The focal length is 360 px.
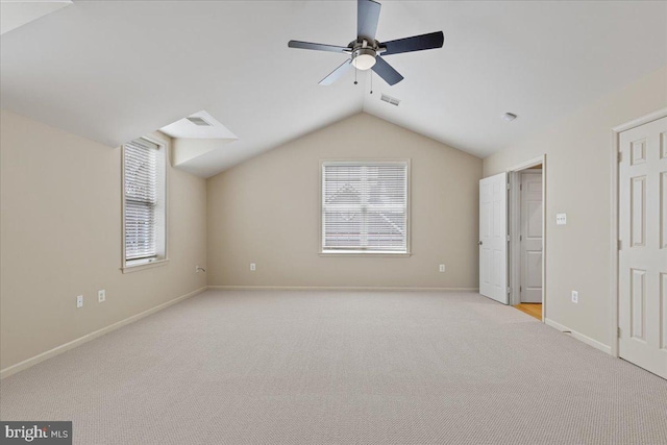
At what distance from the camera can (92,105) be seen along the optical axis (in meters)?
3.17

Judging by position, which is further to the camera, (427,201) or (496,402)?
(427,201)

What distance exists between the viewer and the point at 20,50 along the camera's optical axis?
2316 millimetres

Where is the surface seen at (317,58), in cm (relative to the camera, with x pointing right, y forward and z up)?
(-17, 391, 177)

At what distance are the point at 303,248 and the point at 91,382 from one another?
4114 millimetres

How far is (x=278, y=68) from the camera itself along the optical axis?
3803 mm

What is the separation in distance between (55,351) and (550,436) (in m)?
3.85

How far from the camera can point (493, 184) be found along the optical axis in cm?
573

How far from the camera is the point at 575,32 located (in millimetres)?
2764

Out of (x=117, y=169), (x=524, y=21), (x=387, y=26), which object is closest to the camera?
(x=524, y=21)

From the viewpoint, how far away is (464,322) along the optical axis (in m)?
4.34

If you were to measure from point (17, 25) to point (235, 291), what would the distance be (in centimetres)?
493

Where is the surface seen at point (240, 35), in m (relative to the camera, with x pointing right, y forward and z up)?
(-0.78, 3.03, 1.56)

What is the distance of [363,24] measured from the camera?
8.39ft

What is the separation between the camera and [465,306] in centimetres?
518

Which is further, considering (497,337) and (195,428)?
(497,337)

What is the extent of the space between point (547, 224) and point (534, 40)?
2.23 meters

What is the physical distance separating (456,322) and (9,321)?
429 cm

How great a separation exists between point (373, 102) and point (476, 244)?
3038mm

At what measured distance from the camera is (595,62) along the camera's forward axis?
3.00 metres

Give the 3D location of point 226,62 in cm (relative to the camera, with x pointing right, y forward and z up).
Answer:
(-98, 333, 148)

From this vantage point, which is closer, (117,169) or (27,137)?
(27,137)

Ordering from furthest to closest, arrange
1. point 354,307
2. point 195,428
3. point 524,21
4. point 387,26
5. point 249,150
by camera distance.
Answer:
1. point 249,150
2. point 354,307
3. point 387,26
4. point 524,21
5. point 195,428
